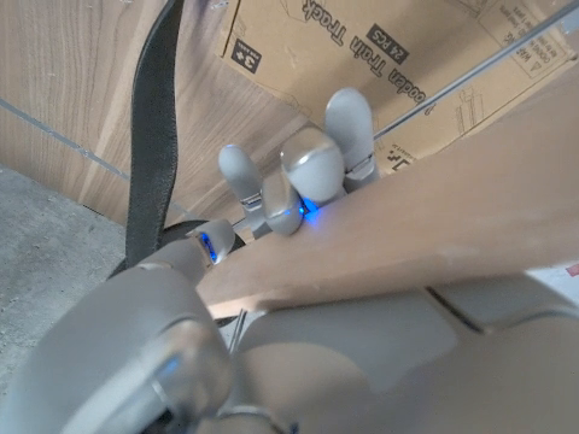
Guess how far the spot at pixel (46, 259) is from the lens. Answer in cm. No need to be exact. 57cm
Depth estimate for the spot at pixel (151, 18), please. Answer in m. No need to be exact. 0.27m
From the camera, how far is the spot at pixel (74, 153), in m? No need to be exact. 0.48m
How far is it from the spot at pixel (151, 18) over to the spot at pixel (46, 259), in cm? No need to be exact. 55cm
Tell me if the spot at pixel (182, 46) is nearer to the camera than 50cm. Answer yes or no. Yes
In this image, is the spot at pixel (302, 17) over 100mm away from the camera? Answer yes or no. Yes
